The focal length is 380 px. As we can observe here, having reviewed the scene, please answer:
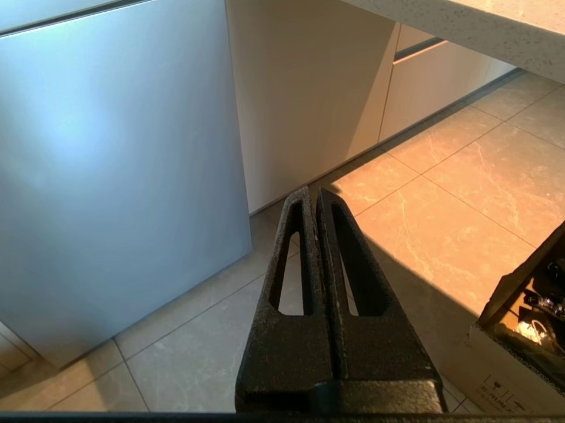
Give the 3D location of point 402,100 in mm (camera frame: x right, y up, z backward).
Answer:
(421, 392, -1345)

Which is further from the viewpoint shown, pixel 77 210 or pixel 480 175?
pixel 480 175

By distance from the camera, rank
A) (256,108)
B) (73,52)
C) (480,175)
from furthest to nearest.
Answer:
(480,175) > (256,108) > (73,52)

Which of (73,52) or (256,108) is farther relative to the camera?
(256,108)

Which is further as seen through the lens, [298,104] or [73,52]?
[298,104]

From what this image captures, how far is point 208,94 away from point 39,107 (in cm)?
29.6

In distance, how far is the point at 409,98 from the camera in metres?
1.367

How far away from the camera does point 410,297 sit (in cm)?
107.9

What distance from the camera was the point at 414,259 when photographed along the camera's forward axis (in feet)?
3.833

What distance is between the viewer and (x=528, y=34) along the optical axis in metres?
0.368

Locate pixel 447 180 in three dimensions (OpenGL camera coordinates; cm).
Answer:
(60.4, 11.7, -140.4)

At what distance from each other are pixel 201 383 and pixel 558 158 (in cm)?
150.1

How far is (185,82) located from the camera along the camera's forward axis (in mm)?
715

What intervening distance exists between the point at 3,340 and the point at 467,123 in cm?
176.9

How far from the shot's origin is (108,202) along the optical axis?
2.485 feet

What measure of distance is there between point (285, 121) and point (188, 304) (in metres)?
0.582

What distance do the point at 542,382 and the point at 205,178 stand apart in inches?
30.34

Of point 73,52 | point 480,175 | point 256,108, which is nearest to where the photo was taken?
point 73,52

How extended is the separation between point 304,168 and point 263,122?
279mm

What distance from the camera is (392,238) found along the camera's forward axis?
4.023 feet

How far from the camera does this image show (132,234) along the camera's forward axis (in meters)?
0.842

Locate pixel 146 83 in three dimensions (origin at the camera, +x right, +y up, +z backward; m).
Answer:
(-0.240, 0.225, -0.668)

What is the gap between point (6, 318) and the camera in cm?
77.0
